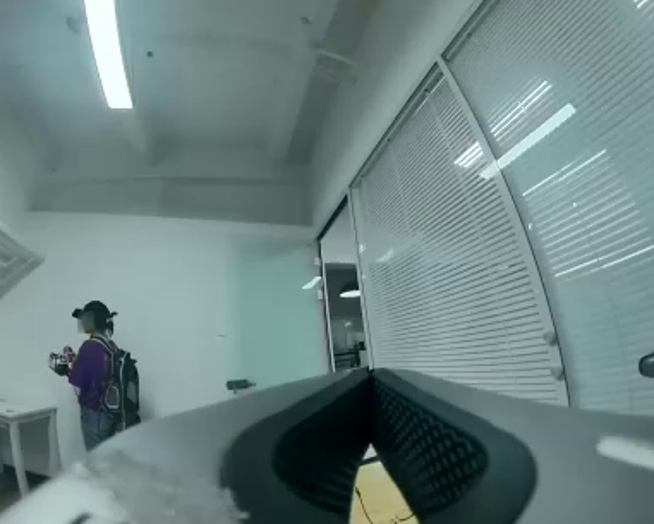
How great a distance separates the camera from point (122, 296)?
6.538 feet

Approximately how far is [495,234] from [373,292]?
871 mm

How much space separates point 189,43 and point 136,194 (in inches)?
59.44

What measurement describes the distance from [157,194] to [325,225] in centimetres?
173.1

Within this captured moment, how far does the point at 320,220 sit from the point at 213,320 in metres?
1.30

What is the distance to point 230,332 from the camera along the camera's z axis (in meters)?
2.16

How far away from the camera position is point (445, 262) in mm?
983

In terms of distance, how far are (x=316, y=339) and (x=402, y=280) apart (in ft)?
4.28

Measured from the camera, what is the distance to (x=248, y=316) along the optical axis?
7.339ft

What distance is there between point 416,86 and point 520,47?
1.773 ft

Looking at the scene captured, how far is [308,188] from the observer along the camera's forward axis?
2.83 meters

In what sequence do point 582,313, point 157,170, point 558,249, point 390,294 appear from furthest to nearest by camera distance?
point 157,170, point 390,294, point 558,249, point 582,313

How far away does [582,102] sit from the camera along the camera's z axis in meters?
0.41

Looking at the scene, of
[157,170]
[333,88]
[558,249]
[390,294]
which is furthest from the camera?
[157,170]

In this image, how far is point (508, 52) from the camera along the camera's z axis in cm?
57.6

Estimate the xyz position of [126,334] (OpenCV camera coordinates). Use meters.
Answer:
(-1.681, 0.627, 1.912)

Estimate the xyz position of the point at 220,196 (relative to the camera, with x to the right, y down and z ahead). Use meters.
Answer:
(-1.099, -0.648, 2.529)

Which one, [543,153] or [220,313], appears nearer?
[543,153]

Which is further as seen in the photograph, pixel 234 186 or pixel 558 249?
pixel 234 186

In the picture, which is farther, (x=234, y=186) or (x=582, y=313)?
(x=234, y=186)

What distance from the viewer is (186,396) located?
6.251 ft

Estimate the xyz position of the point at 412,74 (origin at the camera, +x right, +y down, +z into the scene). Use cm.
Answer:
(41.3, -93.9, 105.0)

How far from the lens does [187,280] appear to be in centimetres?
219.4
